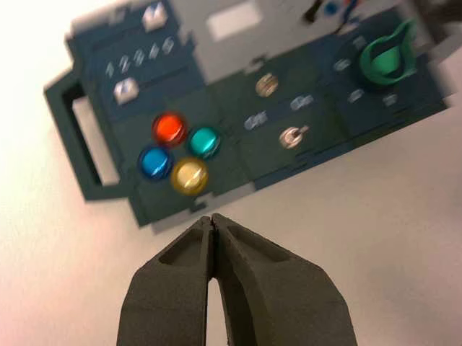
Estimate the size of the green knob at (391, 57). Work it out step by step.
True size ≈ 5.0 cm
Endpoints: (363, 75), (411, 46)
Size in the image = √((411 − 363)² + (75 − 46)²) = 56 px
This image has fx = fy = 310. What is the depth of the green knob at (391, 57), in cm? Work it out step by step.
Distance = focal length × true size ÷ size in the image = 310 × 5.0 ÷ 56 = 27.7 cm
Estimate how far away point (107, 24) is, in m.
0.30
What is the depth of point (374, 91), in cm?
28.7
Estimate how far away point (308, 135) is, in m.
0.29
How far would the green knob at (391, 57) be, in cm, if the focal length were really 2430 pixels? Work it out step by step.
Distance = focal length × true size ÷ size in the image = 2430 × 5.0 ÷ 56 = 217.0 cm
